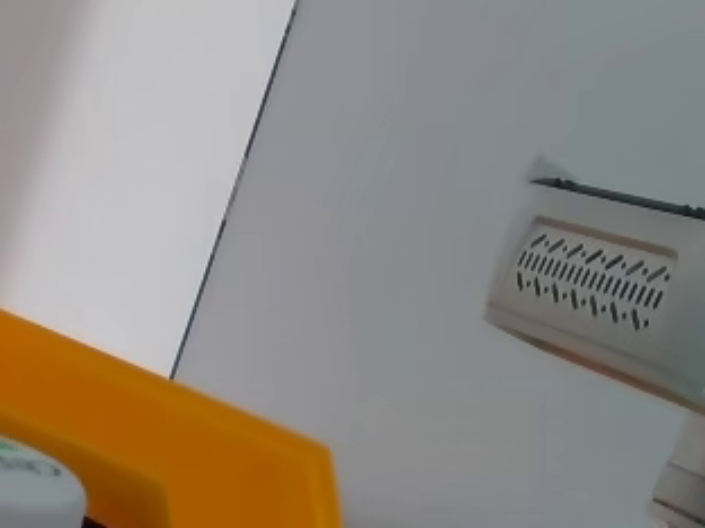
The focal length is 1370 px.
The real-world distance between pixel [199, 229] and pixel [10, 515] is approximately 74.1 centimetres.
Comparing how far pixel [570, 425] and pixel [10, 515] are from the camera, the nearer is pixel [10, 515].
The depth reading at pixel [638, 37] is 85.7 centimetres.
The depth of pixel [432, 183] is 88.7 centimetres.
